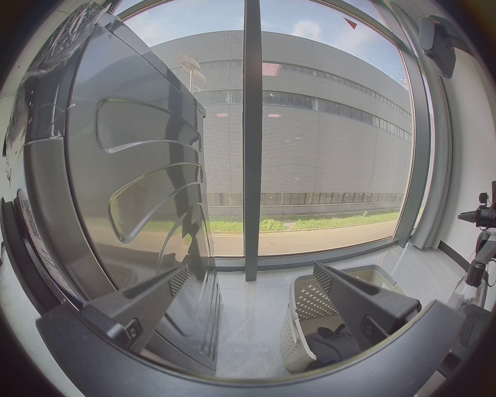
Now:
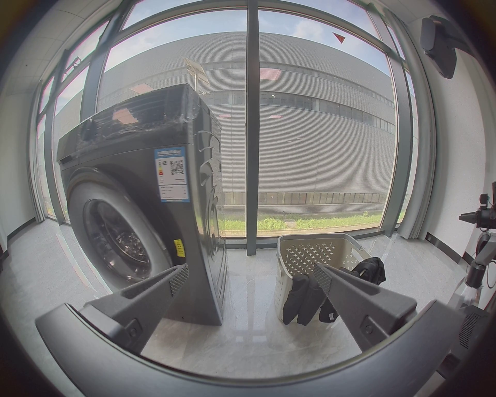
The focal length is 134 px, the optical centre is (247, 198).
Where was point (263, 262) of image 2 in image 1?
[265, 290]
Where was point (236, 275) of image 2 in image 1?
[232, 309]
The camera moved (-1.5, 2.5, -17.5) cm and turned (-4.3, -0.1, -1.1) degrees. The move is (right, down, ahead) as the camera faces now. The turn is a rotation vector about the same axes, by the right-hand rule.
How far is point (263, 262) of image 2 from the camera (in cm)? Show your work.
Match in image 1: (265, 290)
Lens distortion: too large to triangulate
Depth by eye ≈ 86.9 cm
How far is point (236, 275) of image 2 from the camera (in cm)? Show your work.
Match in image 1: (232, 309)
Lens distortion: too large to triangulate
Depth by eye ≈ 75.6 cm
